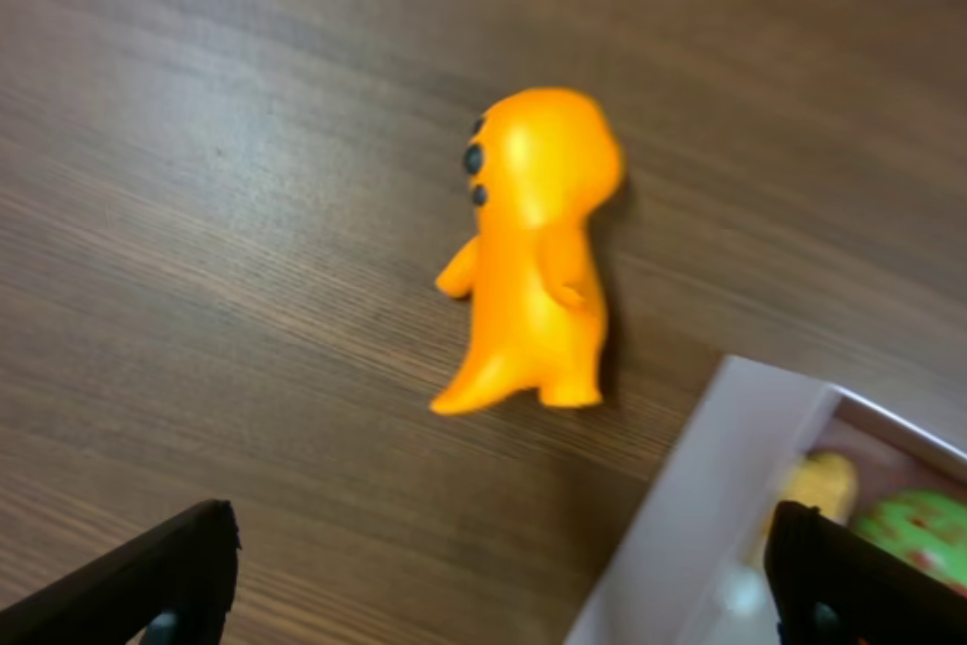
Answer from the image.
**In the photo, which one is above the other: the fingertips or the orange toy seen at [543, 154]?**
the orange toy seen at [543, 154]

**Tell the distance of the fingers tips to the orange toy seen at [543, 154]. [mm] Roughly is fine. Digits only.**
176

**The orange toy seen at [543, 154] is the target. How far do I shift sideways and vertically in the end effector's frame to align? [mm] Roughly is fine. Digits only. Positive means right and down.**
[16, -30]

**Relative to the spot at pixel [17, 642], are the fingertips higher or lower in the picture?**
higher

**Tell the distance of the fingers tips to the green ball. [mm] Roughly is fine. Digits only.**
266

